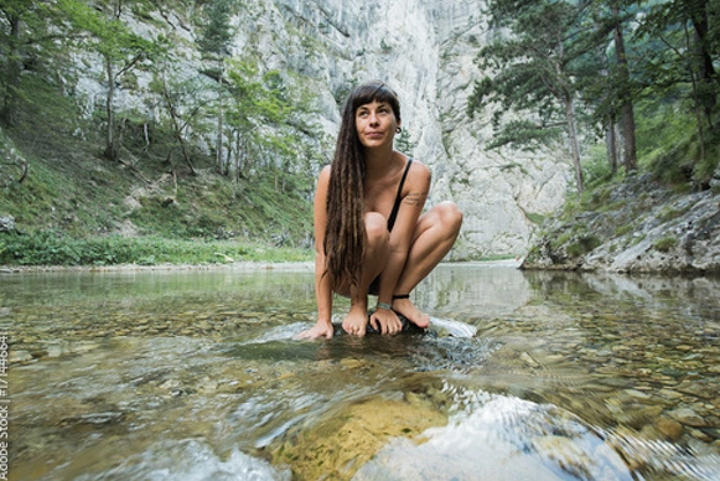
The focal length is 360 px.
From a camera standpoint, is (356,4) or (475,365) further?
(356,4)

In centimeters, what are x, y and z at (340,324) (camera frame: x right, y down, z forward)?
(-11, 47, 202)

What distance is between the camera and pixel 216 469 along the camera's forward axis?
61 centimetres

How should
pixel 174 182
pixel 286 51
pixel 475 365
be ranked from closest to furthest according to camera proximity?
pixel 475 365 → pixel 174 182 → pixel 286 51

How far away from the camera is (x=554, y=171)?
134ft

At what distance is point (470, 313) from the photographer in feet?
8.49

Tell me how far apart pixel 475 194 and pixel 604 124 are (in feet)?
110

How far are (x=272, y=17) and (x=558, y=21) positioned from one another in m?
25.6

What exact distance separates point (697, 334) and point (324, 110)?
1322 inches

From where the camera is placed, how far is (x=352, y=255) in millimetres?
1741

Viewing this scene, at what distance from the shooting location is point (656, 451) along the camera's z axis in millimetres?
640

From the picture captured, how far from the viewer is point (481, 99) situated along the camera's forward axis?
47.2 feet

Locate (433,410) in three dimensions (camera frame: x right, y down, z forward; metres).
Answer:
(0.15, 0.35, 0.74)

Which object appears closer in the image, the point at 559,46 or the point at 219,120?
the point at 559,46

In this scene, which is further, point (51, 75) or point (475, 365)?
point (51, 75)

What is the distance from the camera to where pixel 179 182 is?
59.5ft

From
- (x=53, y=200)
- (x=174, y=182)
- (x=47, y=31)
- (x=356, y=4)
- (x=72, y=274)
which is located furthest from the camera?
(x=356, y=4)

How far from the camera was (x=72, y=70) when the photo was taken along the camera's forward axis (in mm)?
16563

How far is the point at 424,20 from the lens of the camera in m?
46.3

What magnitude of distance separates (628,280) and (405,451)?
5.67 m

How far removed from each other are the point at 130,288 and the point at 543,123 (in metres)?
15.3

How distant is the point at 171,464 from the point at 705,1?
377 inches

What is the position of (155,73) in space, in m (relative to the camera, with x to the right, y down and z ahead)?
(-9.39, -7.64, 16.61)
